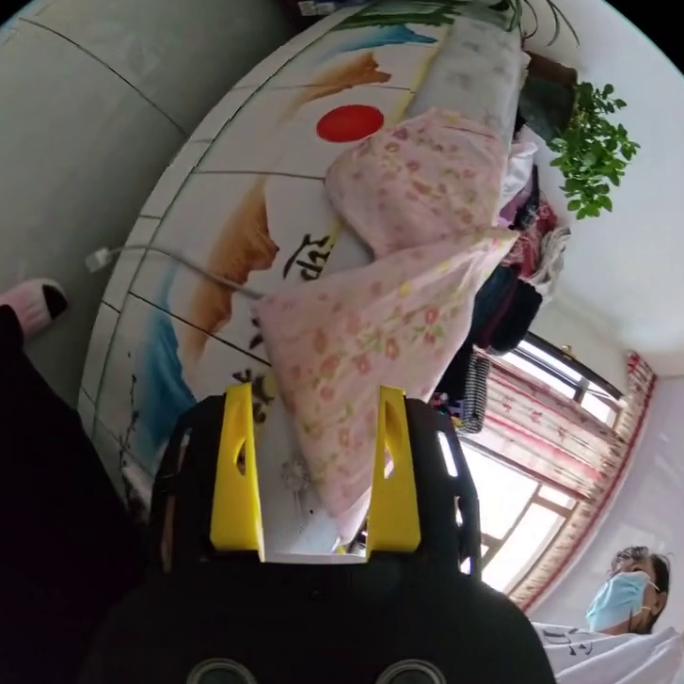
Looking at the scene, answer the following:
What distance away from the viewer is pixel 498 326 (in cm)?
82.1

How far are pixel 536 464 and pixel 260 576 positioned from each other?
2.437 metres

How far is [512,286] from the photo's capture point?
0.783 m

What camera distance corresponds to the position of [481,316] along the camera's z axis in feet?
2.725

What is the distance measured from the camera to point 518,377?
180.0 cm

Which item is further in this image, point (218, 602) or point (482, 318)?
point (482, 318)

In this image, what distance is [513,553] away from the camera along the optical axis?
1.726 metres

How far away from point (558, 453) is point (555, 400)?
17.49 inches

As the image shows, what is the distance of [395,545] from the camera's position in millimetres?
55

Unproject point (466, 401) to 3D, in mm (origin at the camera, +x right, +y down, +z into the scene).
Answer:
(426, 189, 837)

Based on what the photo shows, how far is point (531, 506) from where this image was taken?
5.817 ft

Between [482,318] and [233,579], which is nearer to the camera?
[233,579]

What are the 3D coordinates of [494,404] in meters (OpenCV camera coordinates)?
(1.169, 0.432, 1.806)

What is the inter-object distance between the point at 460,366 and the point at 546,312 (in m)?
1.355

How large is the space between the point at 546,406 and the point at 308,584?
7.817 feet

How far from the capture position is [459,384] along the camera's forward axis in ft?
2.760

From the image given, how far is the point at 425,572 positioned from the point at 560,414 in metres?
2.448

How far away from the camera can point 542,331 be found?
1589 millimetres

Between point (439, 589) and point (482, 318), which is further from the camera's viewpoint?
point (482, 318)

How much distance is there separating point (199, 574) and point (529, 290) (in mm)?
1038

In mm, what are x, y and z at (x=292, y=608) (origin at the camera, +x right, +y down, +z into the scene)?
(-9, 51, 34)
